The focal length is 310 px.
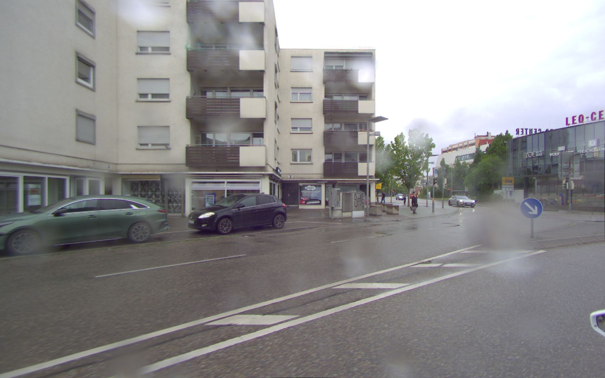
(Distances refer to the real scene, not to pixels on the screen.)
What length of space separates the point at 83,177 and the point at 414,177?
33.6 metres

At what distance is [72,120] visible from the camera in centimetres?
1515

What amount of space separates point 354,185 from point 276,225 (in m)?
16.7

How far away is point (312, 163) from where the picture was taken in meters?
28.9

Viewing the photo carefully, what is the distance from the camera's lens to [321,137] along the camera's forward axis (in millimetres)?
28856

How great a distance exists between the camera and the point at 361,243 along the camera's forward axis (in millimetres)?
8919

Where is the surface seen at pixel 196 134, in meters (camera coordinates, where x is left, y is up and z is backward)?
(7.03, 3.52, -20.19)

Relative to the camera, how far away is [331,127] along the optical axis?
30.5 metres

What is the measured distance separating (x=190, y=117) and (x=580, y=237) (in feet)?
62.3

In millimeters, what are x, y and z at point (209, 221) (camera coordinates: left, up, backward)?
(3483, -1068, -11370)

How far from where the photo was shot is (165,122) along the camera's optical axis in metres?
18.7

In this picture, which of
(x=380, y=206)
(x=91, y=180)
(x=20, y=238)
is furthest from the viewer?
(x=380, y=206)

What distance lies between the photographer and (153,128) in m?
18.8

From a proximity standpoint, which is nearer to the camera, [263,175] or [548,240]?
[548,240]

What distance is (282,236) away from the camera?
1029cm

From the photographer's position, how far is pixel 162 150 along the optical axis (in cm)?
1871

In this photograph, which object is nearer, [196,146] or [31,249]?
[31,249]

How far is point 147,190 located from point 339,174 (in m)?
16.2

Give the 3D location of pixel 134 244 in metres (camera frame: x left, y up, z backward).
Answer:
(5.01, -1.51, -9.12)

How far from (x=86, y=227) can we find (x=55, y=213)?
2.53ft

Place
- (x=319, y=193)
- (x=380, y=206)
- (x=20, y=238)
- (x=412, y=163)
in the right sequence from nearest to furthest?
(x=20, y=238)
(x=380, y=206)
(x=319, y=193)
(x=412, y=163)

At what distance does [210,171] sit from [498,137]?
8051 cm
